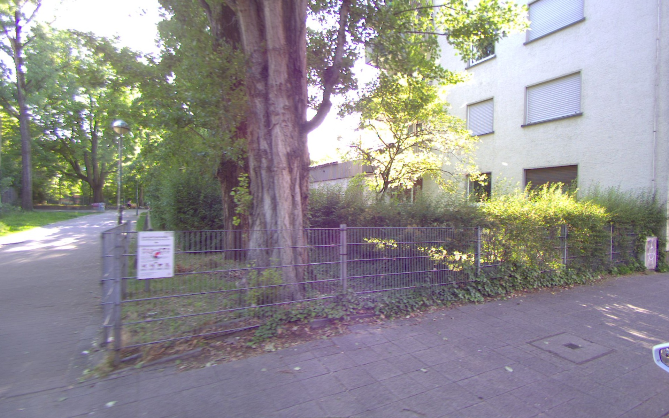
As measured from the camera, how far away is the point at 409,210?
5.86 metres

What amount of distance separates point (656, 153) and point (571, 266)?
4.63 metres

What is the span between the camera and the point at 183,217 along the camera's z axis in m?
10.1

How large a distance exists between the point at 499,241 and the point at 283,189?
370cm

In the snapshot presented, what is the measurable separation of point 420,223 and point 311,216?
4.09m

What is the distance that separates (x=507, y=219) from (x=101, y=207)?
38096 millimetres

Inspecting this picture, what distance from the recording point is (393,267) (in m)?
6.25

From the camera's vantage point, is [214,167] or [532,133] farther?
[532,133]

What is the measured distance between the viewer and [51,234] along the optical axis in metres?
12.6

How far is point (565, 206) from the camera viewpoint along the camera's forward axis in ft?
23.3

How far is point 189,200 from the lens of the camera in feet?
33.6

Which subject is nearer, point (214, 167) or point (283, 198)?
point (283, 198)

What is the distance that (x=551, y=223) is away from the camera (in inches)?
259

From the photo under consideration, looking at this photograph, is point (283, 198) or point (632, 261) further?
point (632, 261)

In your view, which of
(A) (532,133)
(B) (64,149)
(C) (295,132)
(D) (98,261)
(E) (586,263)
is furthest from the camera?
(B) (64,149)

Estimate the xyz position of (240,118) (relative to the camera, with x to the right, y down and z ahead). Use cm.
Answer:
(-144, -133, 513)

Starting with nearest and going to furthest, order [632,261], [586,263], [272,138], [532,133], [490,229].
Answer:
[272,138] → [490,229] → [586,263] → [632,261] → [532,133]

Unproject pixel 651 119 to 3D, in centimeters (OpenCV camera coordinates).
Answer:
(824, -231, 898)

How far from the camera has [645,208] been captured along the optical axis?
8.60m

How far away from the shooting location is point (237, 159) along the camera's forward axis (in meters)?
7.61

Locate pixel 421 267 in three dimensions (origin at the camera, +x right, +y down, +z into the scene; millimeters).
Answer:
(1264, 811, 5165)

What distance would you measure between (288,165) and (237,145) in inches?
75.6

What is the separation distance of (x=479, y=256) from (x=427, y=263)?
111 centimetres
